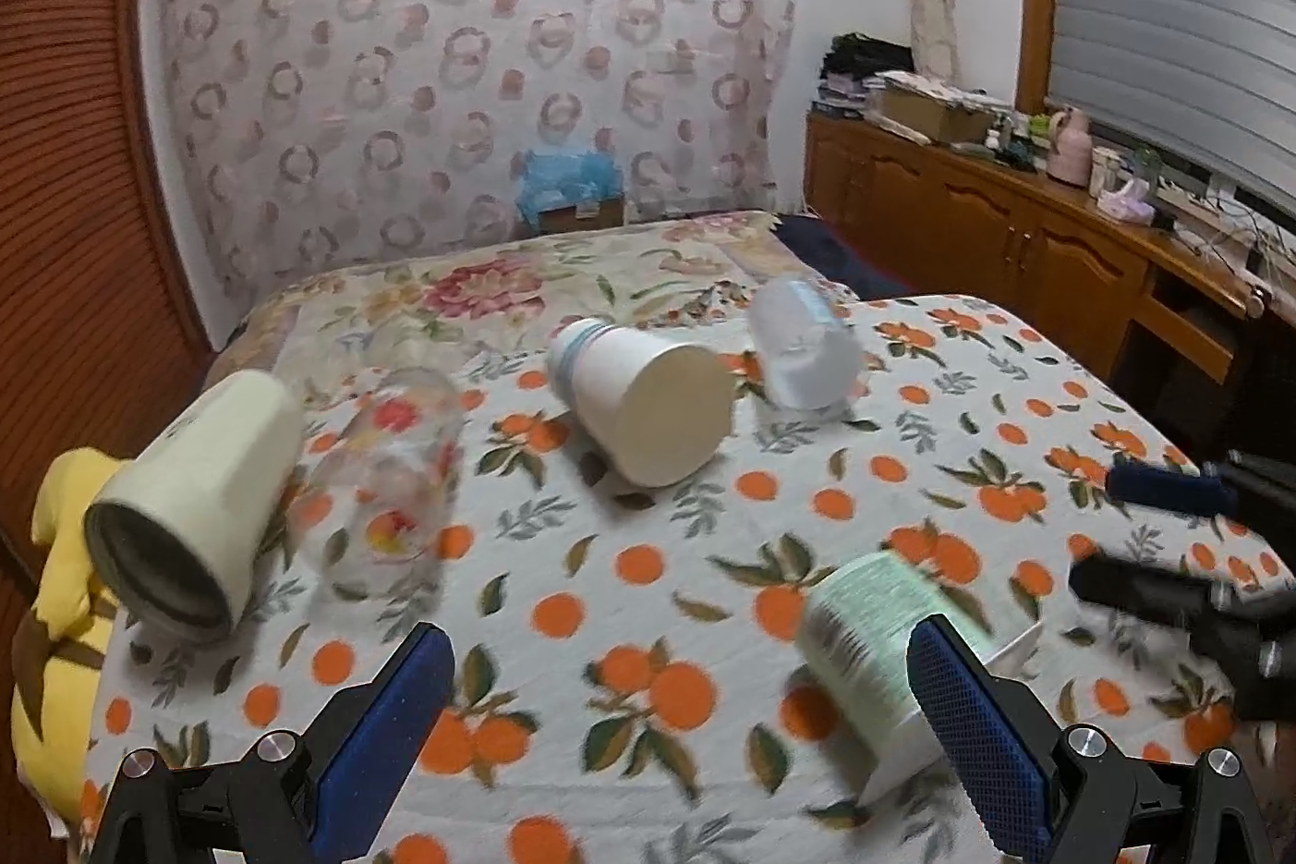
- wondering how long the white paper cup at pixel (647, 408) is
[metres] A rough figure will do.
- 0.09 m.
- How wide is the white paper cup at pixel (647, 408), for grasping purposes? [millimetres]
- 65 mm.
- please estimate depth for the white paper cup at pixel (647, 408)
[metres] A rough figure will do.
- 0.25 m.
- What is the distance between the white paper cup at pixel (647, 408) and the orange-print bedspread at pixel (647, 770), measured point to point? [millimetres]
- 147 mm.
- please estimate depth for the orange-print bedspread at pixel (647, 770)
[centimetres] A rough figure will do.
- 17 cm.
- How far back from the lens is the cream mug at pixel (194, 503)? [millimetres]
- 167 mm.
